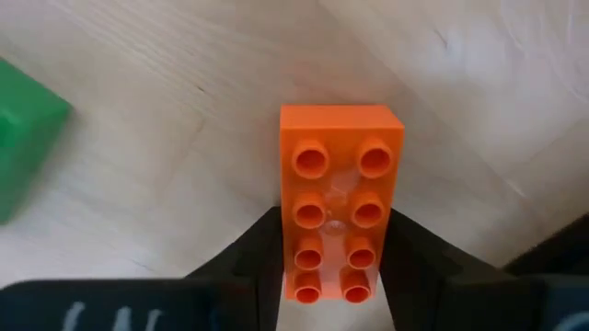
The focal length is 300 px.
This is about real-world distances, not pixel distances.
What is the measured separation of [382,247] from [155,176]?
0.081 m

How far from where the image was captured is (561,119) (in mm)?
95

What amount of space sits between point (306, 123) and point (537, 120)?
3.03 inches

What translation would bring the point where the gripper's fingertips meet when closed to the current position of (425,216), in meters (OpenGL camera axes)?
(0.037, 0.000, -0.002)

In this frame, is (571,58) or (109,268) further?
(109,268)

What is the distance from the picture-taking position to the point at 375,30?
0.086 m

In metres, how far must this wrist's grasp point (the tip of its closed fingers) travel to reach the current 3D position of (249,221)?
0.029

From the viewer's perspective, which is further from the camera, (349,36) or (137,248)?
(137,248)

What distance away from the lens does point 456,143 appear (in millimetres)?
99

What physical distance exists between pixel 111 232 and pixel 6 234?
0.143ft

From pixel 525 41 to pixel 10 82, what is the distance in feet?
0.498

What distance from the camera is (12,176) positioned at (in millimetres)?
91

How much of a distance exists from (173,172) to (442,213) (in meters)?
0.099

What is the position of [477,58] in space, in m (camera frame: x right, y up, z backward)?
(0.054, 0.032, -0.088)

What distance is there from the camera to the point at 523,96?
9.2 cm

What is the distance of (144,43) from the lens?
8.9 centimetres

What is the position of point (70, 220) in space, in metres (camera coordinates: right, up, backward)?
(-0.089, -0.021, -0.116)

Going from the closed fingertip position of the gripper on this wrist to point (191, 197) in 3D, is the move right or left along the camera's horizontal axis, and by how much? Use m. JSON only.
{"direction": "left", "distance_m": 0.049}

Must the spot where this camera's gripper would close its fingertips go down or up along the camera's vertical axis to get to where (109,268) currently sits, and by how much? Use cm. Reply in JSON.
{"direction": "down", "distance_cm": 2.4}

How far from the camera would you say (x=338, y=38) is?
0.087 metres

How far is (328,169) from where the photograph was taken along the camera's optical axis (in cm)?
8.1

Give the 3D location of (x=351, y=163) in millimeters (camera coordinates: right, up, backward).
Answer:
(15, 1, -80)

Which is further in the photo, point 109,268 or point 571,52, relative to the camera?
point 109,268

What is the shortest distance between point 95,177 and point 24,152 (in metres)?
0.023

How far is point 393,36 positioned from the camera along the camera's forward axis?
8.6cm
